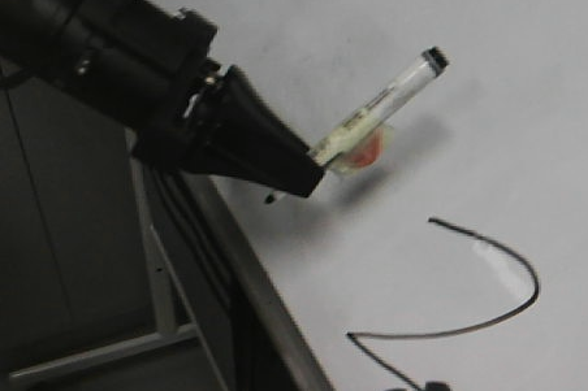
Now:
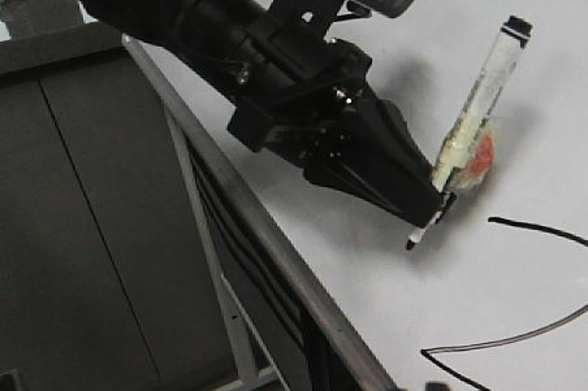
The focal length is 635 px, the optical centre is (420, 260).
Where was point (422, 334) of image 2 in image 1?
[349, 318]
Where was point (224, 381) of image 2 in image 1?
[141, 332]
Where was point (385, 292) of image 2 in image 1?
[320, 272]
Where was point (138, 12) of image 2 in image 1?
moved
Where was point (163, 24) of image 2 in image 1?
moved
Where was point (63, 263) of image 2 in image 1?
out of view
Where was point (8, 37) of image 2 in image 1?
out of view
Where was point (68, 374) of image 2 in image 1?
out of view
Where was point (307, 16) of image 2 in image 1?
moved
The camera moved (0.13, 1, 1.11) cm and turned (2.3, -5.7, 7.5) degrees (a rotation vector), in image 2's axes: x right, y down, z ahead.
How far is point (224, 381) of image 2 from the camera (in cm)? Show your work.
Same point in image 1: (141, 332)
Lens distortion: small
Without the rotation = (141, 332) rotated by (-2.3, 5.7, -7.5) degrees = (225, 386)
Shift in y = 386 - 381 = 5 px, too small to triangulate
Depth by eye ≈ 144.3 cm
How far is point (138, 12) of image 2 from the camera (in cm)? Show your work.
Same point in image 1: it moved, so can't triangulate
Depth by eye ≈ 37.6 cm
